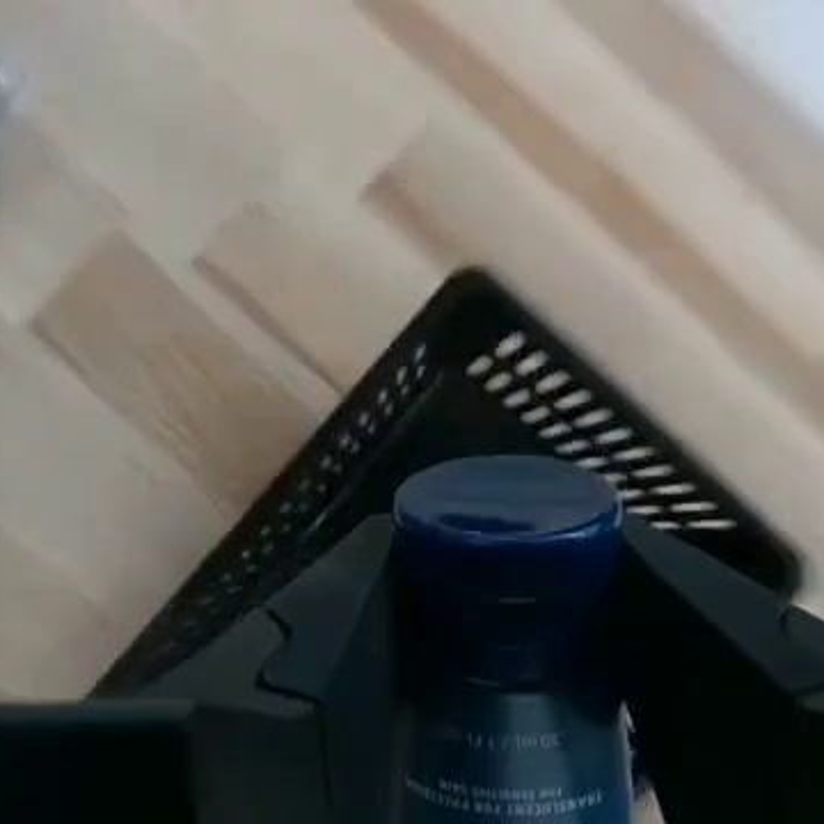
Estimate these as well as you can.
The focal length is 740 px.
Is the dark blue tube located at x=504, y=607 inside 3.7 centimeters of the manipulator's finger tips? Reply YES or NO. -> YES
